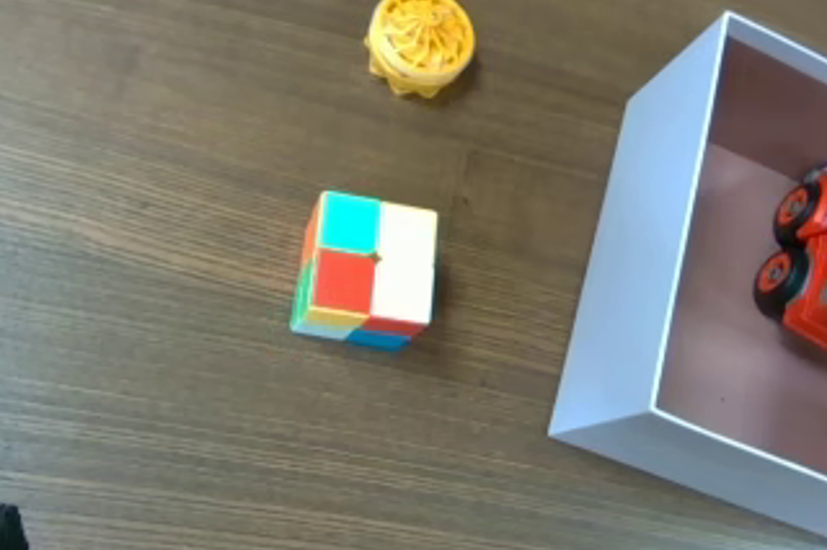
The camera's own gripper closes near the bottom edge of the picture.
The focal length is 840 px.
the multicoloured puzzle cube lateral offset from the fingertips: 25 mm left
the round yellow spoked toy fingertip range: 340 mm
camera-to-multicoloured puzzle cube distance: 338 mm
